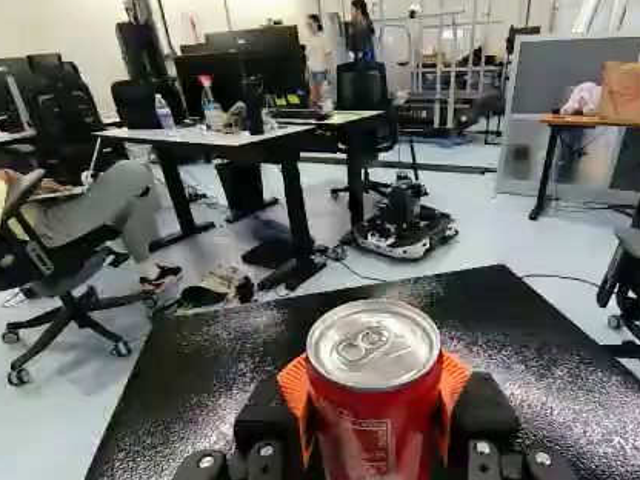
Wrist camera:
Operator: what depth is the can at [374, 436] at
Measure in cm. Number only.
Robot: 13.3
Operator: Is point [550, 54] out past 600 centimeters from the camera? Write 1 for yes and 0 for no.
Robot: 0
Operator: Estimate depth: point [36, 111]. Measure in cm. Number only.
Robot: 268.7
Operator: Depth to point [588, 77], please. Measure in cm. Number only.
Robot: 265.6
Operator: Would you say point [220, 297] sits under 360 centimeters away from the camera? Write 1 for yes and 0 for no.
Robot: 1
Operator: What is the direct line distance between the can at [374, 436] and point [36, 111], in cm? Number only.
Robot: 321.6
